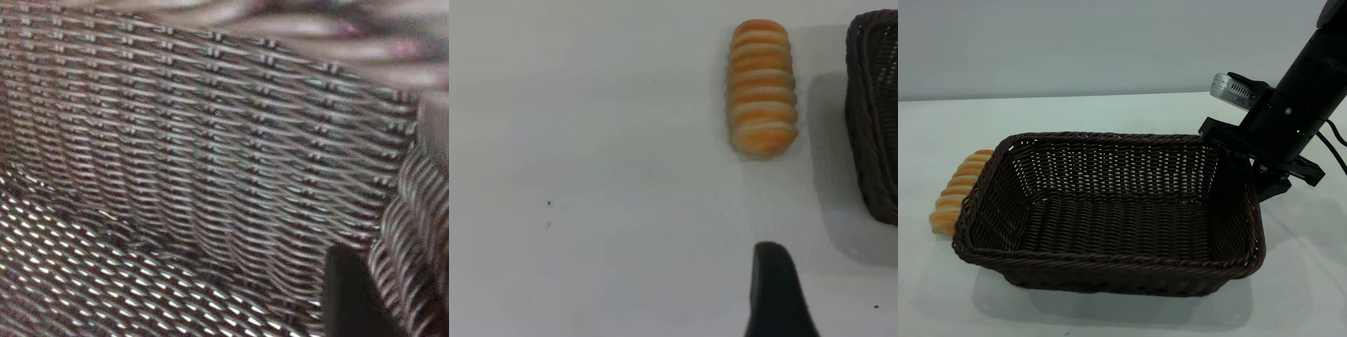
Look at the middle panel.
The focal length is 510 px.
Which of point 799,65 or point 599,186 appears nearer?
point 599,186

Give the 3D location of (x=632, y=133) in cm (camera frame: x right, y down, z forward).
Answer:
(-4.0, -3.4, 50.0)

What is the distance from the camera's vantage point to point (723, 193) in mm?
476

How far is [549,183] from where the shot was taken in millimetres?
477

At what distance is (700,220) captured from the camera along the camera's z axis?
46.5 cm

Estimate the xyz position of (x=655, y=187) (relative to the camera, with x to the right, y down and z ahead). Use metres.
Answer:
(-0.017, 0.018, 0.477)

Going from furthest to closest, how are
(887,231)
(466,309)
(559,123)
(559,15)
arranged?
(559,15) > (559,123) > (887,231) > (466,309)

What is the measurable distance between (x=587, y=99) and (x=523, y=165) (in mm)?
92

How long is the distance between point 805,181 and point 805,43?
0.526ft

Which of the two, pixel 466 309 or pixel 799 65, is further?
pixel 799 65

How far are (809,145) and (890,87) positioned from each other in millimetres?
96

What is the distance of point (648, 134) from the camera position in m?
0.50

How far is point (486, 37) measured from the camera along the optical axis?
1.781 ft

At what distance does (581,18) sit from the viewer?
555 millimetres

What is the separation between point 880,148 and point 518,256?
0.31 m

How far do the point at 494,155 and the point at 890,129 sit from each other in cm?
37.5

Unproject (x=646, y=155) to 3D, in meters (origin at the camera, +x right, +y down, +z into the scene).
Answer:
(-0.026, -0.013, 0.490)

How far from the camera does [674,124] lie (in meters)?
0.51

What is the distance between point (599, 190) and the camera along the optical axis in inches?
18.72

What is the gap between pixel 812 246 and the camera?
456 mm

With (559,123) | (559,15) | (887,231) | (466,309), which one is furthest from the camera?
(559,15)

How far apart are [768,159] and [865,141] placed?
103 millimetres

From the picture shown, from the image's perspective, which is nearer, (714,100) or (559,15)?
(714,100)
